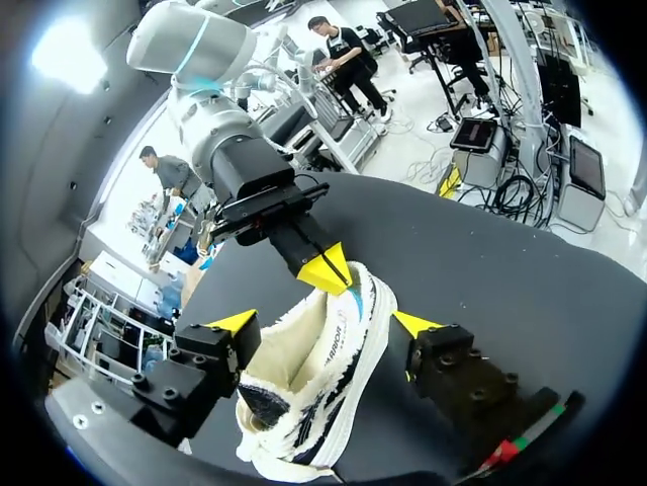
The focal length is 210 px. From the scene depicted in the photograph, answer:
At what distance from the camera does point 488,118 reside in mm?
672

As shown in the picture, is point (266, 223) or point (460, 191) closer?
point (266, 223)

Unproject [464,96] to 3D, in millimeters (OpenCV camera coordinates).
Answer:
(1238, -1260, 1287)

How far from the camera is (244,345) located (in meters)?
0.088

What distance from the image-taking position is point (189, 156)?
198 mm

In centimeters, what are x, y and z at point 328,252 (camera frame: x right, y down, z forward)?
(0.2, 1.2, 18.3)

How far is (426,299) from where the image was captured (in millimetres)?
178

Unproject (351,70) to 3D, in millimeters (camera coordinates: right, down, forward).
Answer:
(263, -1715, 1683)

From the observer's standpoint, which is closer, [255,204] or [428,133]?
[255,204]

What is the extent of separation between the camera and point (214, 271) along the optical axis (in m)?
0.539

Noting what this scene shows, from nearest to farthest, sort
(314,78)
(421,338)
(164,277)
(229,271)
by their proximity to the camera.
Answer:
(421,338) → (229,271) → (314,78) → (164,277)

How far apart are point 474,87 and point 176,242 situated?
16.262 ft

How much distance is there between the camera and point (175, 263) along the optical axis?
120.38 inches

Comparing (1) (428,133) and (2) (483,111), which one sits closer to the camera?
(2) (483,111)

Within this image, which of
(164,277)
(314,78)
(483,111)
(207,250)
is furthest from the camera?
(164,277)

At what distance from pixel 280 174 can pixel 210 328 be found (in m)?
0.153

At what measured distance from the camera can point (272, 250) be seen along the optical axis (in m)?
0.391

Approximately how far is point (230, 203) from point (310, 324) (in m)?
0.130

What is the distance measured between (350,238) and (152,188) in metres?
4.691

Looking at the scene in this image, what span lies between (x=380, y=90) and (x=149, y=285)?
5.097 m

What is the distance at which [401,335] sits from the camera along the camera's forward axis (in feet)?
0.298

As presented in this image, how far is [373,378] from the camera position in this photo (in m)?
0.165

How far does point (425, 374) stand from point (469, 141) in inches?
38.84
